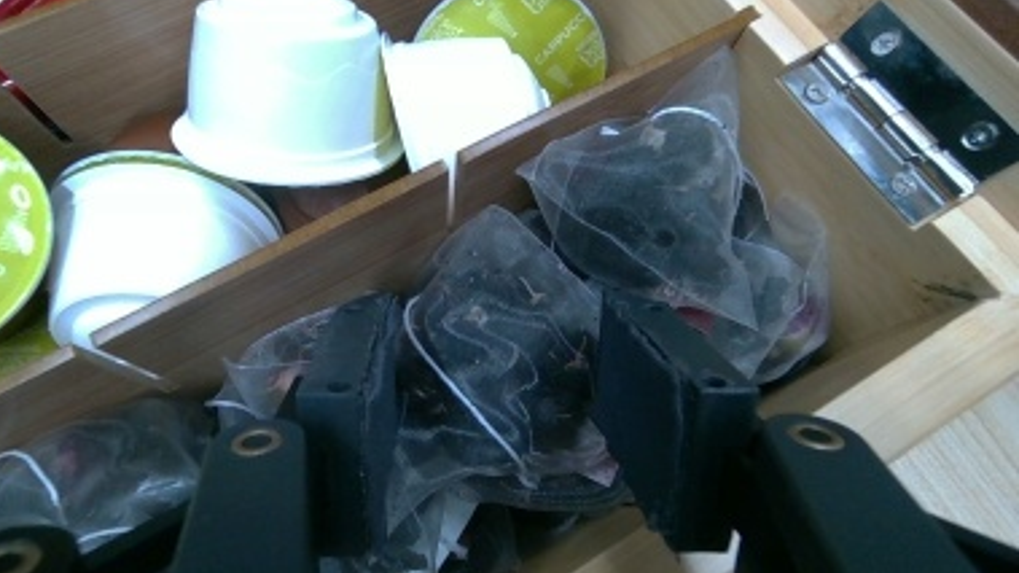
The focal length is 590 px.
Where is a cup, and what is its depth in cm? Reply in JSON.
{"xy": [283, 125], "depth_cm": 11.7}
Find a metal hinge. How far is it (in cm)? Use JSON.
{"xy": [918, 130], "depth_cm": 10.9}
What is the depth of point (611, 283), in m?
0.111
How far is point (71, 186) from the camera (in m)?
0.120
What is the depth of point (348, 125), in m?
0.122
